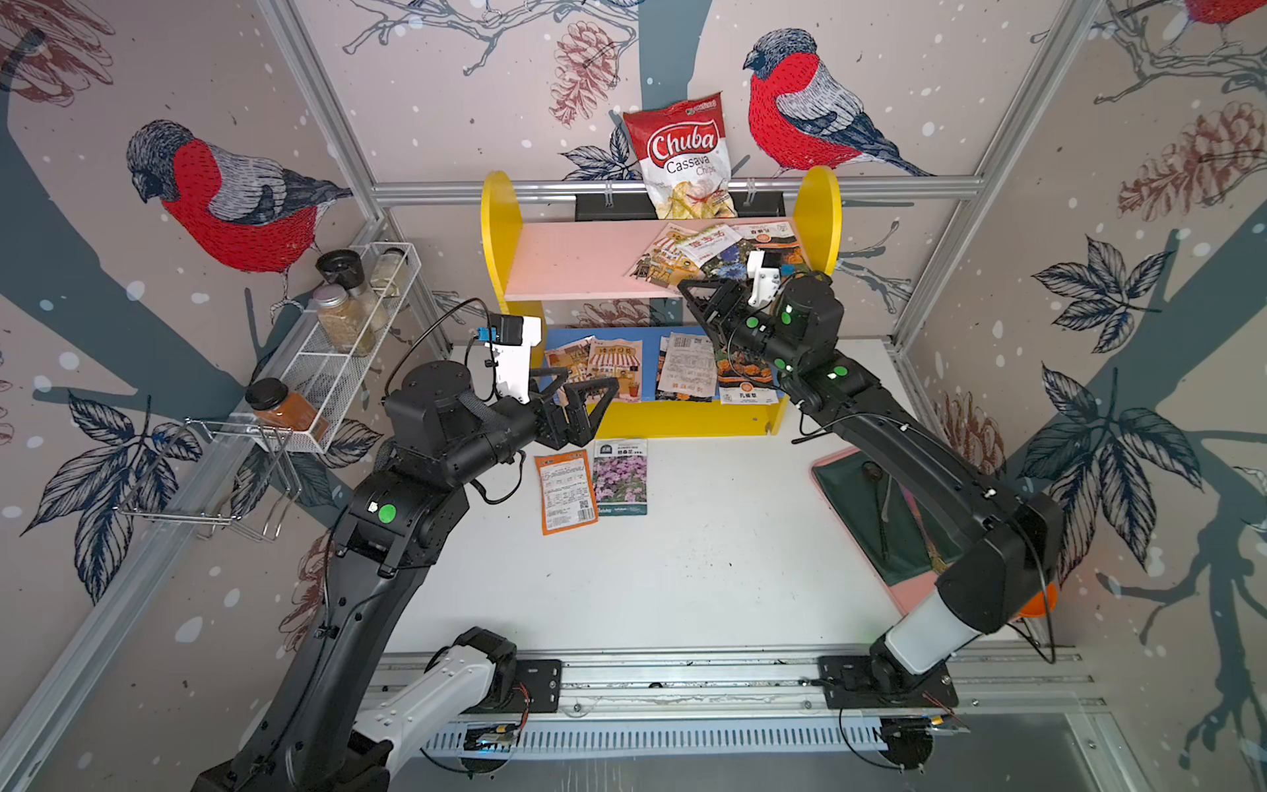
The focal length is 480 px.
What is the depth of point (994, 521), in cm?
44.2
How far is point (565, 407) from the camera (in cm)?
50.6
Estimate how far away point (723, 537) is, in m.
0.91
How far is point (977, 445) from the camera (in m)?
1.00
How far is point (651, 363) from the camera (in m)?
1.00
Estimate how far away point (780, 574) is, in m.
0.86
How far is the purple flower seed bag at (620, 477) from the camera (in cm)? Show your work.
Opposite edges: (594, 477), (647, 477)
Real size: about 10.8 cm
Size in the image = 647 - 594 = 53 px
Distance = focal length * real size / size in the image = 480 * 10.8 / 53 = 97.8 cm
